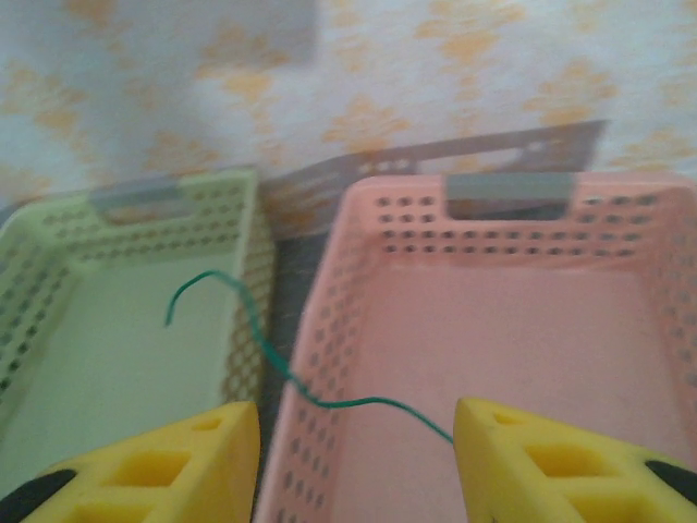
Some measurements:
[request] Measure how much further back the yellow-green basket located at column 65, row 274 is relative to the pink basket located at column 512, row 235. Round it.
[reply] 8 cm
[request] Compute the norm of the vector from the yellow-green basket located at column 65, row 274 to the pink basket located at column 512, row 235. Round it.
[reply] 38 cm
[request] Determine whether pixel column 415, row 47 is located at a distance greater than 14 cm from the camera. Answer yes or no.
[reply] yes
